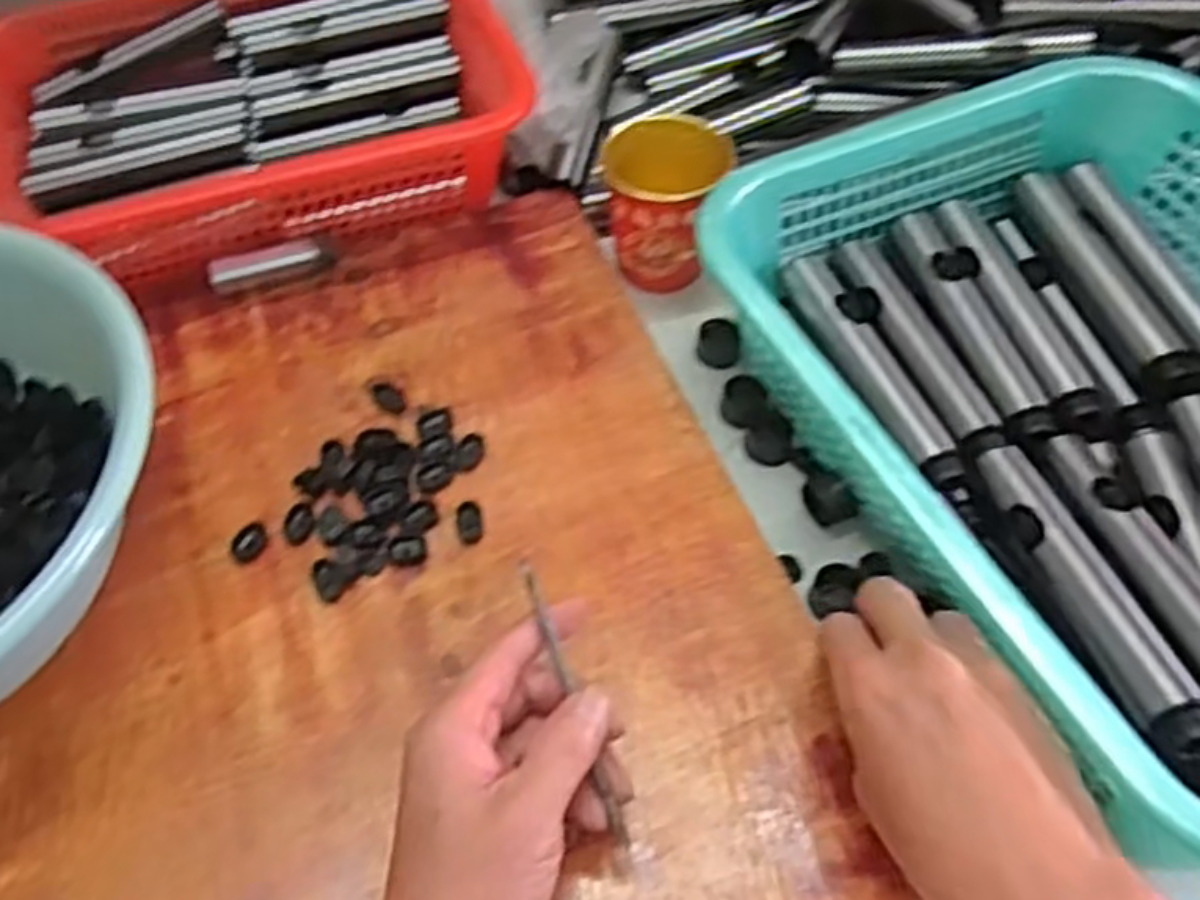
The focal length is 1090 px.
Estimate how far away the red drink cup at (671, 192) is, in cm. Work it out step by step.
Edge pixels: (667, 115), (667, 293)
Physical size ≈ 10.4 cm
Apparent size = 293 − 115 = 178 px
Distance = focal length × physical size / apparent size = 1090 × 10.4 / 178 = 63.7 cm
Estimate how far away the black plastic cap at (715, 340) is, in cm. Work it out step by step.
Edge pixels: (718, 317), (718, 370)
Physical size ≈ 3.0 cm
Apparent size = 370 − 317 = 53 px
Distance = focal length × physical size / apparent size = 1090 × 3.0 / 53 = 61.7 cm
